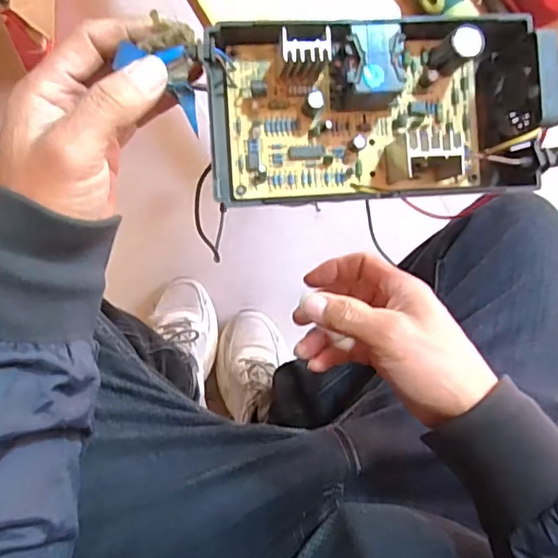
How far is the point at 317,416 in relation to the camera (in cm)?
65.8

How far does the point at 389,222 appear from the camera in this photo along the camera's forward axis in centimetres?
88.1

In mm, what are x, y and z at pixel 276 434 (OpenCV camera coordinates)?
(-2, 124, 439)

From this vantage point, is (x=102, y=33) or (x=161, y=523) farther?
(x=161, y=523)

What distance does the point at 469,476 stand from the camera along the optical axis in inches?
13.97

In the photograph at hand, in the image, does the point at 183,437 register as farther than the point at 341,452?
No

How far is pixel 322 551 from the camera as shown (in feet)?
1.266

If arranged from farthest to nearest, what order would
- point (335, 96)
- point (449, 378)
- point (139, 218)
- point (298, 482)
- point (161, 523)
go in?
point (139, 218) → point (298, 482) → point (161, 523) → point (449, 378) → point (335, 96)

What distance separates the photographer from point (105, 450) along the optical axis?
1.171 feet

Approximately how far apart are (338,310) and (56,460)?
0.612ft

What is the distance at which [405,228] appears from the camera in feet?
2.866

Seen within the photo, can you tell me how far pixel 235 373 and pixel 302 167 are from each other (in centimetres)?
50.9

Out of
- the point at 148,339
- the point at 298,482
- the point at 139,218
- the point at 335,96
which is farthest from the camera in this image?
the point at 139,218

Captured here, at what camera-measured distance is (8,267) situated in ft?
0.836

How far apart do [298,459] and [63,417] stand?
0.208m

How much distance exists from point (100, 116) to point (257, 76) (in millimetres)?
96

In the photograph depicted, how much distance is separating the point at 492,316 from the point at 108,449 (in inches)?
13.90

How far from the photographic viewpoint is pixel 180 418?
0.395 meters

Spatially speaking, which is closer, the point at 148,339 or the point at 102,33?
the point at 102,33

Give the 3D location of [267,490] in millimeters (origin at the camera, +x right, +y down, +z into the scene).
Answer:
(-9, 156, 409)

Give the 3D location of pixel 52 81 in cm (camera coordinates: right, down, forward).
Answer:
(-11.5, -10.0, 26.1)

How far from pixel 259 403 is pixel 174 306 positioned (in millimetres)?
200

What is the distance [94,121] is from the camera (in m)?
0.241
